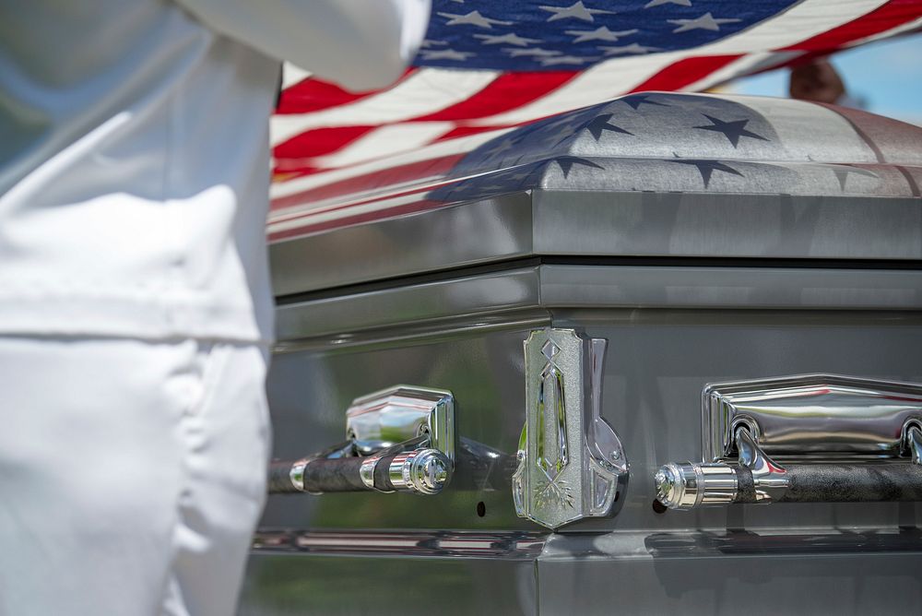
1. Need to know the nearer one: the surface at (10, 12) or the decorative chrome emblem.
The surface at (10, 12)
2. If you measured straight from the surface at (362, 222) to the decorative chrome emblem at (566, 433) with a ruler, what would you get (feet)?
1.3 feet
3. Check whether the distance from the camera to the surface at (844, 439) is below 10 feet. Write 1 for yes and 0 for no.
1
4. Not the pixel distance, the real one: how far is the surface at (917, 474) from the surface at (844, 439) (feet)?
0.3 feet
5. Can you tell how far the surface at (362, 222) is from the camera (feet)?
6.9 feet
